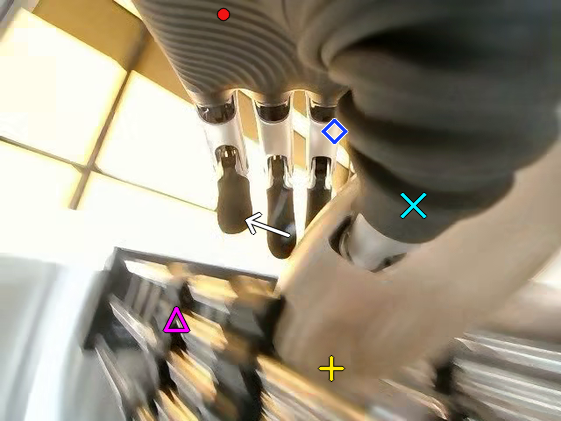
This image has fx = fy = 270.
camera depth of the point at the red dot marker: 62 mm
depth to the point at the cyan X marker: 65 mm
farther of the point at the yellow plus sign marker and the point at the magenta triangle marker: the point at the magenta triangle marker
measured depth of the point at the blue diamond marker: 135 mm
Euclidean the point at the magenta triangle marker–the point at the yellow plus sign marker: 101 mm
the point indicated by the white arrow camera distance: 129 mm
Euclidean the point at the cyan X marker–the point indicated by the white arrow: 80 mm
